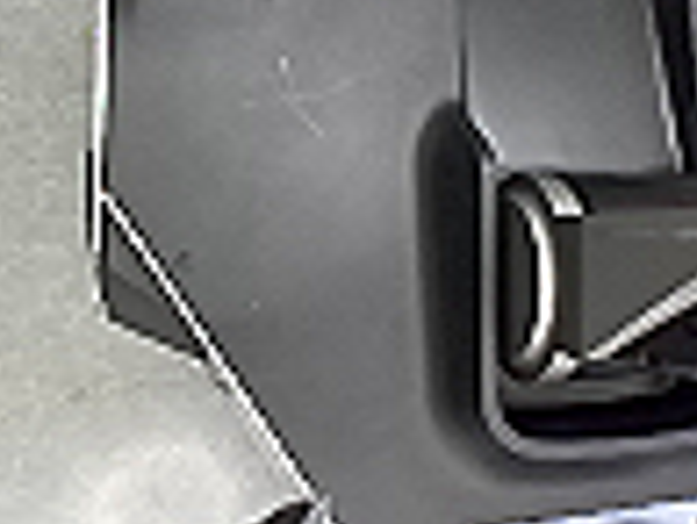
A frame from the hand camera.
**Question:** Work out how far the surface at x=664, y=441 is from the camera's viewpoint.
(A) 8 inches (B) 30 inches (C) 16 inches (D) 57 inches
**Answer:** (C)

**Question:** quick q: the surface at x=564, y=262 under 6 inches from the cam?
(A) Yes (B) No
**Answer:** (B)

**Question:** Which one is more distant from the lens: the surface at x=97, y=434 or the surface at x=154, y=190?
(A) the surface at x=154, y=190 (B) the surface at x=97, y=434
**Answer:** (B)

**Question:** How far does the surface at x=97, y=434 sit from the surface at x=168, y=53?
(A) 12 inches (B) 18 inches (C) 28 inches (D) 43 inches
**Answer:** (B)

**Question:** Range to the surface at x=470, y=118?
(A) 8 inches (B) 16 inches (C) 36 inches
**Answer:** (B)

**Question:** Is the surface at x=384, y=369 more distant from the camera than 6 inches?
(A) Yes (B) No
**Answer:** (A)

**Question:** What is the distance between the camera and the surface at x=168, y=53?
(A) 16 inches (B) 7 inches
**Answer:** (A)

